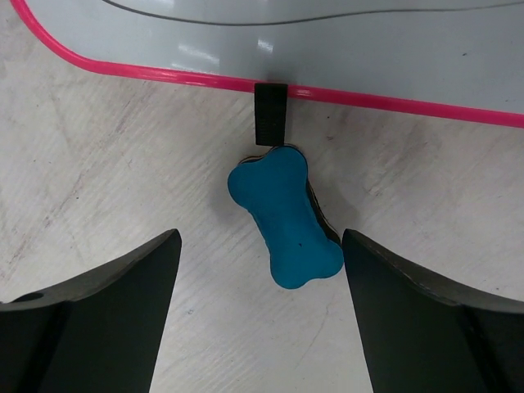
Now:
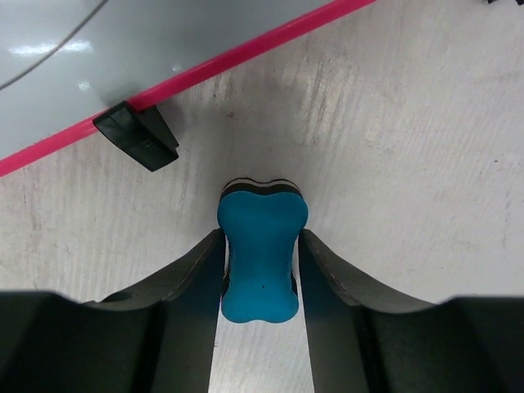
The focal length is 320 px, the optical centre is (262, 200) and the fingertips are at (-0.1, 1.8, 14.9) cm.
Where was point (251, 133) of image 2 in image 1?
[336, 160]
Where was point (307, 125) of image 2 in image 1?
[380, 179]
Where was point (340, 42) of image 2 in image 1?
[440, 136]
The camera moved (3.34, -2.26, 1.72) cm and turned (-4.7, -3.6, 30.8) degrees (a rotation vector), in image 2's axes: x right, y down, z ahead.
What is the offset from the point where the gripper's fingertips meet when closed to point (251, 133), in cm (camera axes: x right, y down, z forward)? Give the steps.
In image 1: (336, 160)
Lens distortion: small
Corrected for the turn = (336, 160) rotated by (4.7, 3.6, -30.8) degrees = (319, 95)
Disparity in x = 319 - 251 = 68 px
Pixels from centre = 319 - 262 = 57 px
Depth = (focal length · move right - pixels from centre · move ahead) / disparity = (320 · 3.34 - 57 · 1.72) / 68 = (1068.8 - 98.04) / 68 = 970.76 / 68 = 14.3 cm
Right of the camera = (x - centre x) · depth / focal length = (251 - 262) · 14.3 / 320 = -0.5 cm
Down from the camera = (y - centre y) · depth / focal length = (133 - 200) · 14.3 / 320 = -3.0 cm
Offset = (right, down, depth) - fingertips = (-0.5, -3.0, 14.3) - (-0.1, 1.8, 14.9) = (-0.4, -4.8, -0.6) cm
Between the fingers? no
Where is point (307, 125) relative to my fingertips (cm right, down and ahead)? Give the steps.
In image 1: (380, 179)
Lens distortion: small
Corrected for the turn = (380, 179) rotated by (4.7, 3.6, -30.8) degrees = (369, 87)
Disparity in x = 369 - 307 = 62 px
Pixels from centre = 369 - 262 = 107 px
Depth = (focal length · move right - pixels from centre · move ahead) / disparity = (320 · 3.34 - 107 · 1.72) / 62 = (1068.8 - 184.04) / 62 = 884.76 / 62 = 14.3 cm
Right of the camera = (x - centre x) · depth / focal length = (307 - 262) · 14.3 / 320 = 2.0 cm
Down from the camera = (y - centre y) · depth / focal length = (125 - 200) · 14.3 / 320 = -3.4 cm
Offset = (right, down, depth) - fingertips = (2.0, -3.4, 14.3) - (-0.1, 1.8, 14.9) = (2.1, -5.2, -0.6) cm
Between the fingers? no
